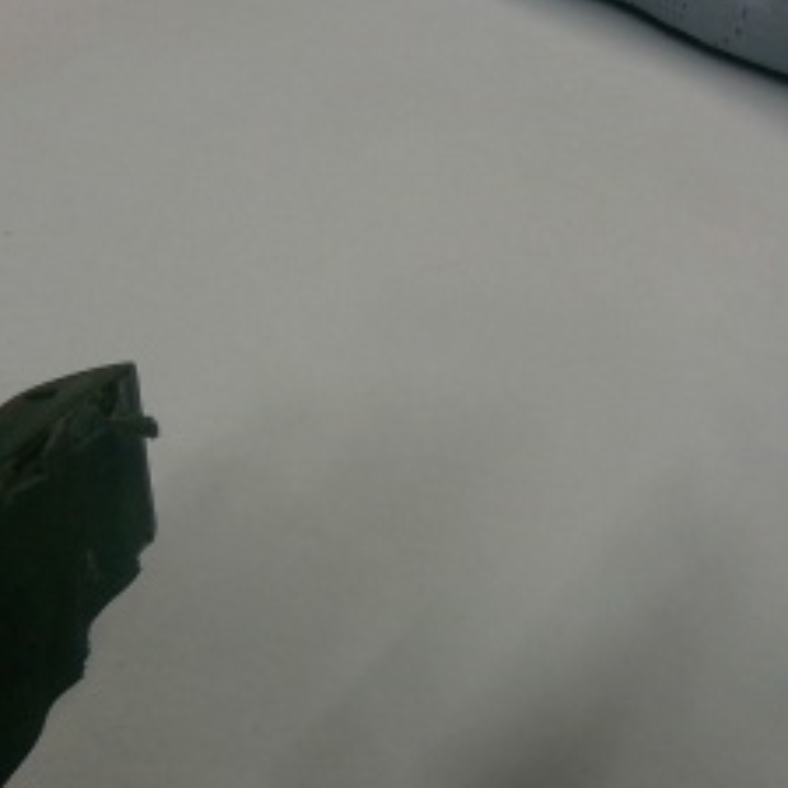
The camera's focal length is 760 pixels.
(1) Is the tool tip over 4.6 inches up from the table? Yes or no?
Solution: No
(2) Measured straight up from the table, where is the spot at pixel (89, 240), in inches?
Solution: 0.0 inches
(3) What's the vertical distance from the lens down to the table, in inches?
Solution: 5.6 inches
